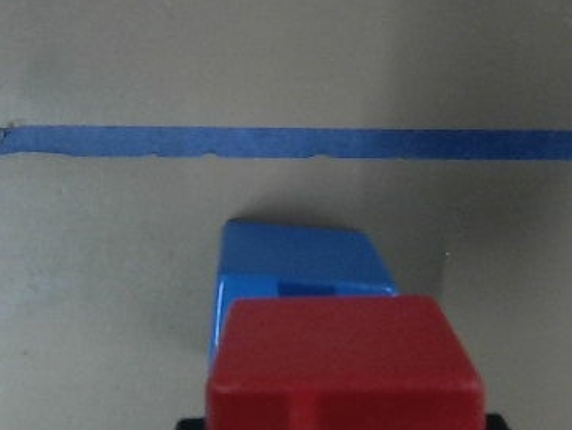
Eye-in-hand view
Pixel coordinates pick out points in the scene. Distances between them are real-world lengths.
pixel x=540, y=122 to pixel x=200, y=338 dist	13.3 cm
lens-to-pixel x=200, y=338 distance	25.4 cm
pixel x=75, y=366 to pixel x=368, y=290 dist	11.2 cm
